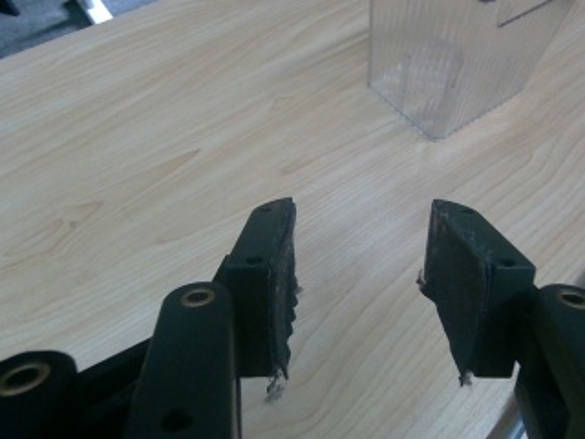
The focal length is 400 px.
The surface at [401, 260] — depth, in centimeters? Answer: Somewhere near 23.1 cm.
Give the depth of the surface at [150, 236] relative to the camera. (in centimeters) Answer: Looks like 25.2 cm.
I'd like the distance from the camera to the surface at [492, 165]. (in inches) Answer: About 10.4 in from the camera.
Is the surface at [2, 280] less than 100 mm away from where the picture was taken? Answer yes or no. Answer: No
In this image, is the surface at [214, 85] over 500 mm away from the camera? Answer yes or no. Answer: No
